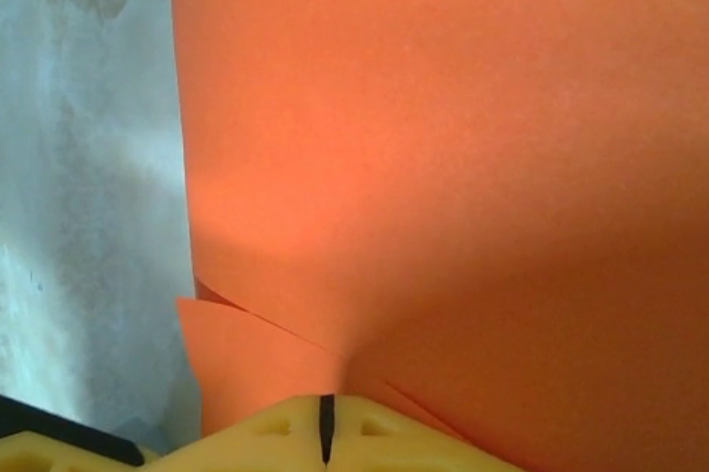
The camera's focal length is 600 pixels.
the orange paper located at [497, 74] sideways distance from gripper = right by 1.9 cm
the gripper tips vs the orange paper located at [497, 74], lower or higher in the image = lower
